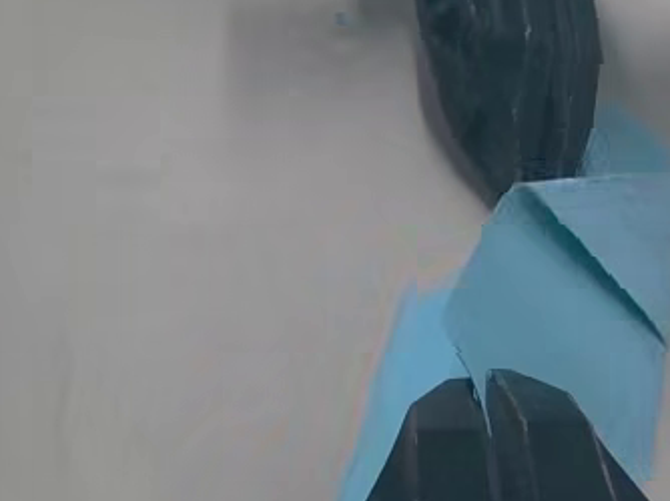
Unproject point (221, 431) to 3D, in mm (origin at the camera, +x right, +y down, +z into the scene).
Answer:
(-16, 26, 114)

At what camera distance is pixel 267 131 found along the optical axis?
0.155 m

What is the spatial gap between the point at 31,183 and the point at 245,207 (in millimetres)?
38

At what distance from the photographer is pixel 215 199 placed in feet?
0.471

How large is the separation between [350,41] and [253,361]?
0.270ft

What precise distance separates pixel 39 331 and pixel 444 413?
7.2 cm

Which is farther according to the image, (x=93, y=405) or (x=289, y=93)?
(x=289, y=93)

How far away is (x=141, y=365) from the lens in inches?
4.77

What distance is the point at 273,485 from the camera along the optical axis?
109mm

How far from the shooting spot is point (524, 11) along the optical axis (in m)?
0.136

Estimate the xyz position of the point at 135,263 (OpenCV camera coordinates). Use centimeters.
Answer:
(-3.2, 0.2, 13.4)

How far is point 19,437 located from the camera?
11.3cm

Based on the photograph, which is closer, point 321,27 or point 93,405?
point 93,405

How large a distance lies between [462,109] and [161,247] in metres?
0.058

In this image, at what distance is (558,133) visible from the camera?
137mm

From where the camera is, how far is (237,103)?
160mm

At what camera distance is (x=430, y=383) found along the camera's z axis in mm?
114

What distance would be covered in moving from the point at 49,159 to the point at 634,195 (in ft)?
0.345

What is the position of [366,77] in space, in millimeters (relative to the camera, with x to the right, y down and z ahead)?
(7, -36, 166)

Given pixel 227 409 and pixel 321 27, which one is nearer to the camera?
pixel 227 409

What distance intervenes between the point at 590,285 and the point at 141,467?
0.239 feet
